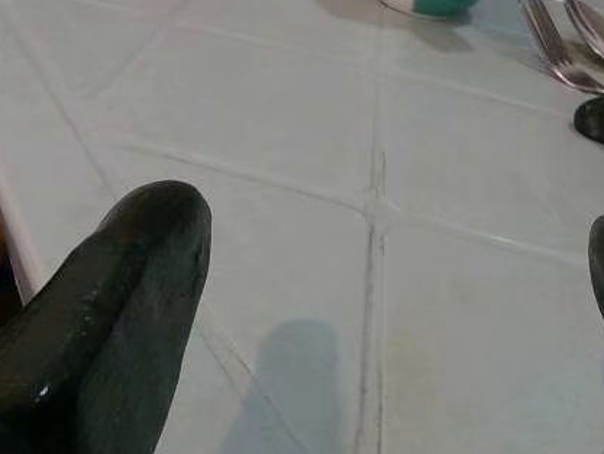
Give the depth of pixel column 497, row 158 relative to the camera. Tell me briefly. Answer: Maybe 22.5 centimeters.
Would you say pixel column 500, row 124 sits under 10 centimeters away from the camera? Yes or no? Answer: No.
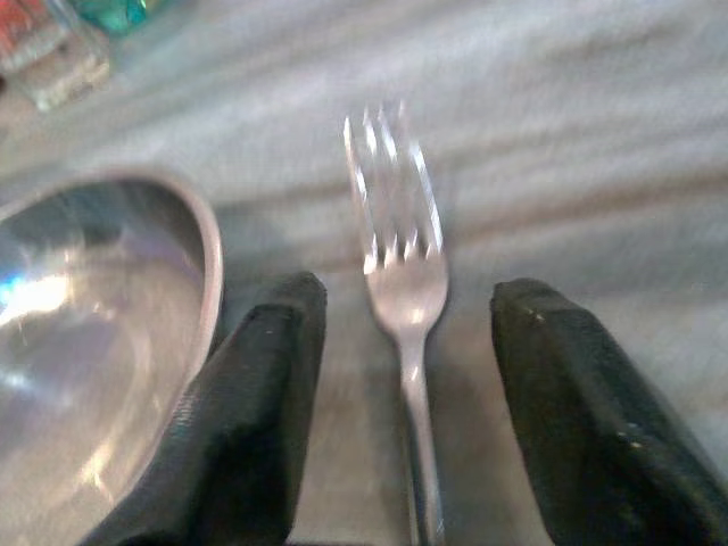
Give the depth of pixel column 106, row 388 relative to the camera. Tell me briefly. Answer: Maybe 14.0 centimeters.
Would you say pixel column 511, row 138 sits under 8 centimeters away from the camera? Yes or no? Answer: No.
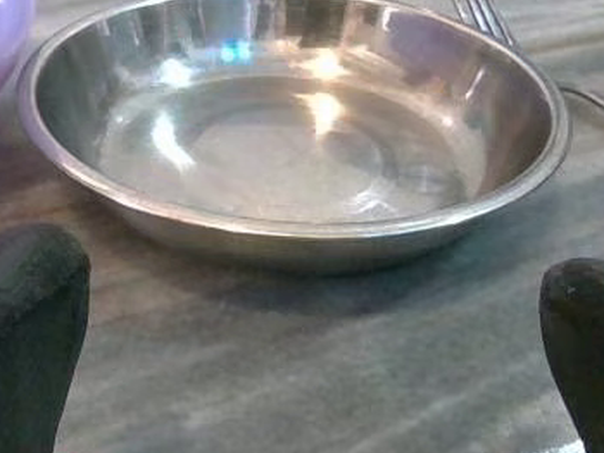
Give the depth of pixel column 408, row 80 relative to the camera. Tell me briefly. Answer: Maybe 24.8 centimeters.
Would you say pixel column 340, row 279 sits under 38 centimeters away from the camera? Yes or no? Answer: Yes.
